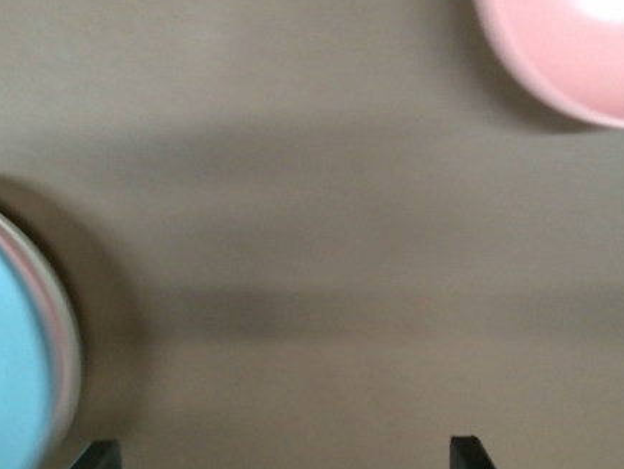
Pixel (373, 90) vs pixel (277, 419), which is nearer the lens?
Options: pixel (277, 419) | pixel (373, 90)

pixel (373, 90)

Hey, which is nearer the camera, pixel (395, 90) or pixel (39, 250)?
Options: pixel (39, 250) | pixel (395, 90)

pixel (395, 90)

Please report the distance between the lens and pixel (538, 413).
Options: 0.076 m | 0.303 m | 0.152 m | 0.038 m

0.303 m

